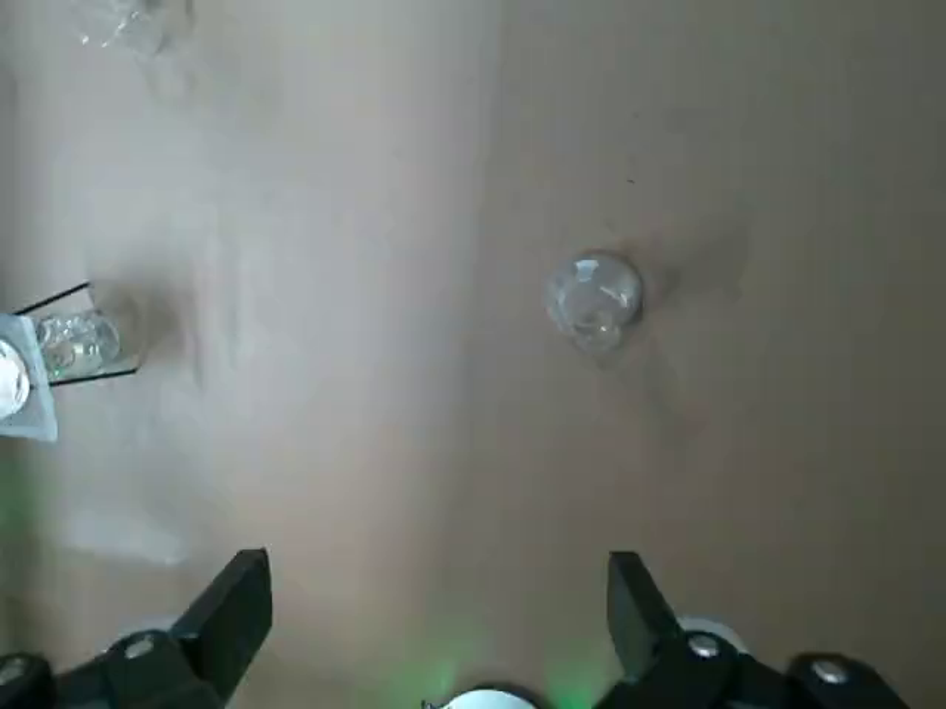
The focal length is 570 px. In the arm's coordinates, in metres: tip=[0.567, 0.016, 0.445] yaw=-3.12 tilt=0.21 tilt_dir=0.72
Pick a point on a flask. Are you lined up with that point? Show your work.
Flask: pixel (596, 297)
Spot straight below the gripper: (539, 302)
Offset right in the picture ≈ 0.055 m
Offset up in the picture ≈ 0.006 m
Picture right, in the arm's axes = (cos(yaw), sin(yaw)) = (cos(-3.12), sin(-3.12)) = (-1.000, -0.022)
Picture up, in the arm's axes = (-sin(yaw), cos(yaw)) = (0.022, -1.000)
Move = offset right · picture right + offset up · picture up = 0.055 · (-1.000, -0.022) + 0.006 · (0.022, -1.000) = (-0.055, -0.007) m
New position = tip + move = (0.567, 0.016) + (-0.055, -0.007) = (0.512, 0.009) m
Length of the move = √((-0.055)² + (-0.007)²) = 0.055 m
Lined up (within 0.02 m)? 0.055 ≥ 0.02, so no
